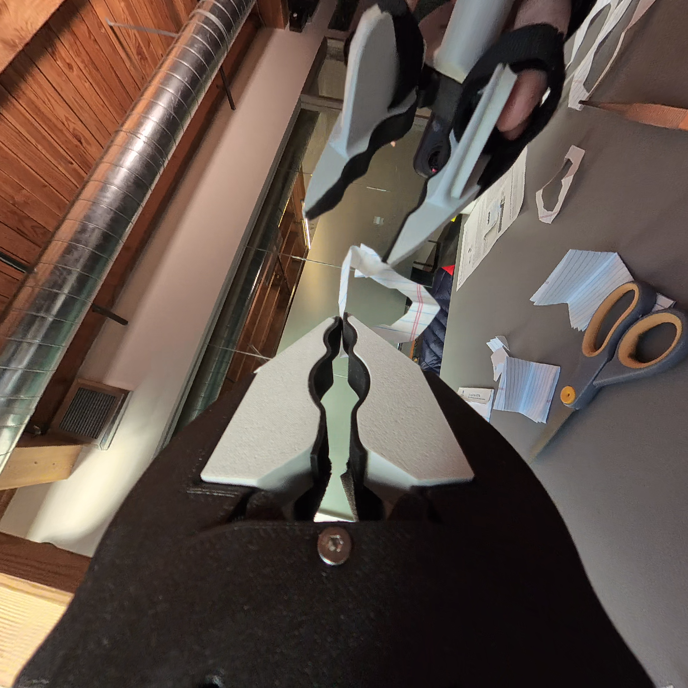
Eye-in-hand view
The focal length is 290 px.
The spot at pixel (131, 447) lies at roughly 1.985 m from the camera.
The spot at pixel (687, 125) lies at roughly 0.221 m from the camera.
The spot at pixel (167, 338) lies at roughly 2.212 m from the camera.
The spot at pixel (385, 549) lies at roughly 0.050 m from the camera.
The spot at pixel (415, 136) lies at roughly 2.987 m from the camera.
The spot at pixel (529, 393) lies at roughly 0.347 m from the camera.
